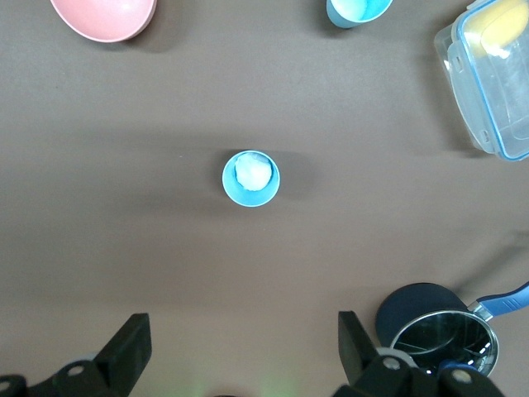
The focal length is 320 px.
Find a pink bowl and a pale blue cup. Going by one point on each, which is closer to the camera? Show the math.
Pink bowl: pixel (105, 21), depth: about 43.0 cm
Pale blue cup: pixel (245, 198), depth: about 48.3 cm
Comparison: 43.0 < 48.3
Closer to the camera: pink bowl
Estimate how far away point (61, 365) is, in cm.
63.2
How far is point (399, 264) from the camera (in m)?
0.546
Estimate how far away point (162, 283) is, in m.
0.569
